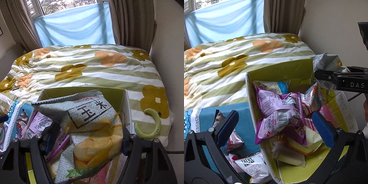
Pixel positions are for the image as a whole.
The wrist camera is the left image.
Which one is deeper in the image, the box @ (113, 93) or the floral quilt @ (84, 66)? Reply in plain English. In this photo, of the floral quilt @ (84, 66) and the box @ (113, 93), the more distant one is the floral quilt.
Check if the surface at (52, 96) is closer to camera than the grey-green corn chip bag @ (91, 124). no
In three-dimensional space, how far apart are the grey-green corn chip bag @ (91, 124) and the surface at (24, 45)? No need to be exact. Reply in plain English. Between the grey-green corn chip bag @ (91, 124) and the surface at (24, 45), the distance is 181 centimeters.
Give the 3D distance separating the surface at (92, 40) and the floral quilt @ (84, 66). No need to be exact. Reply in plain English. The direct distance between the surface at (92, 40) and the floral quilt @ (84, 66) works out to 74 centimeters.
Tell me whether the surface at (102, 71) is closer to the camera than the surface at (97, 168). no
